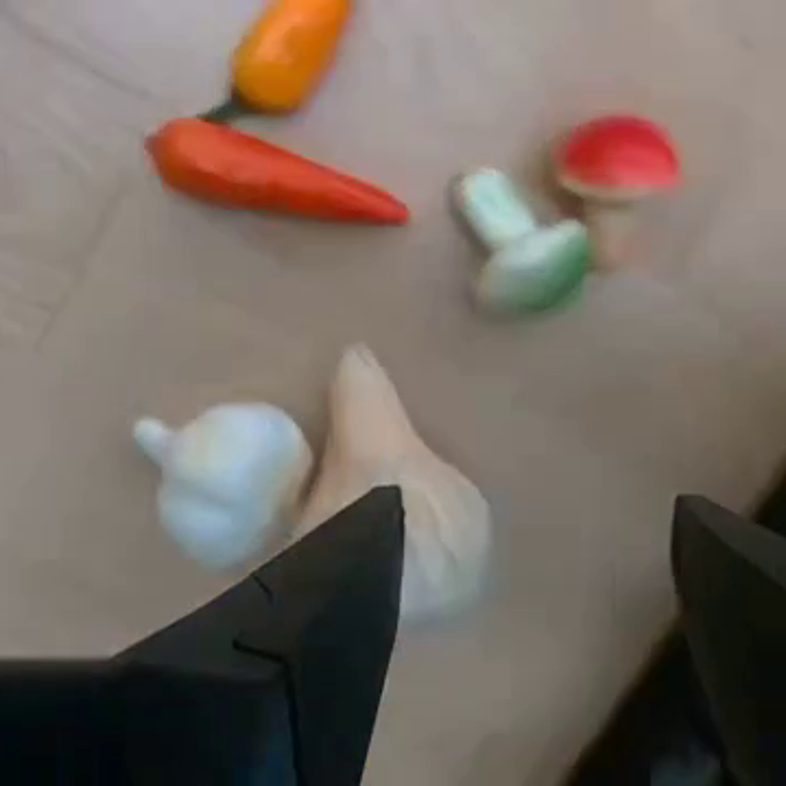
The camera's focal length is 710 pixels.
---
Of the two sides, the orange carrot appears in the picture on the left.
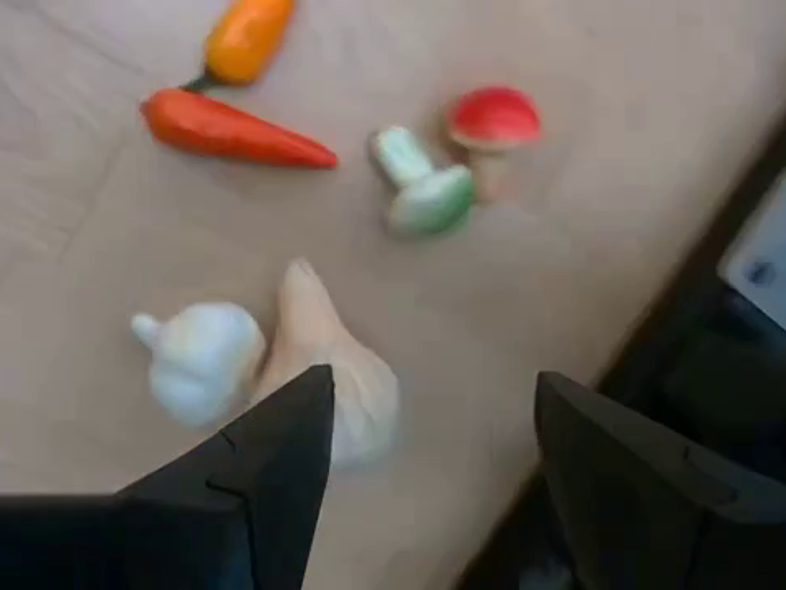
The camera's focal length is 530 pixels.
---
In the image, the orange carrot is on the left.
